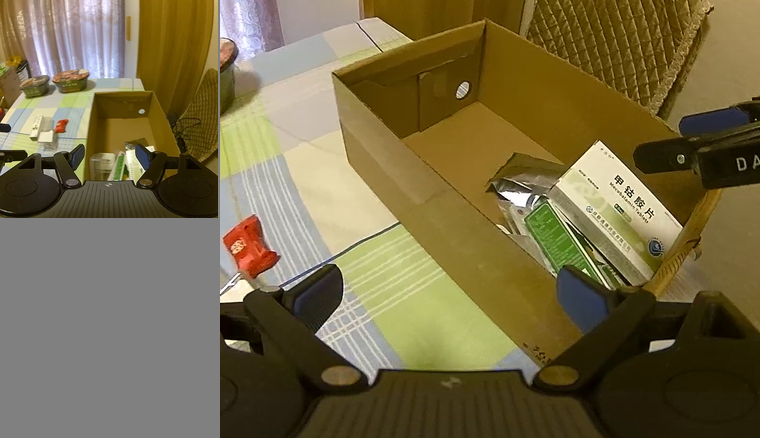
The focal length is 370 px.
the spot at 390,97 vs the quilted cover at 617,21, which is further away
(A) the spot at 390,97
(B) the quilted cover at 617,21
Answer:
B
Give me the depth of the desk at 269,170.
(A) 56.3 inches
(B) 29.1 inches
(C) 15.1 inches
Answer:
C
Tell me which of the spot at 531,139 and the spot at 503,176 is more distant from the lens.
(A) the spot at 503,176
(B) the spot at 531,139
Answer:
B
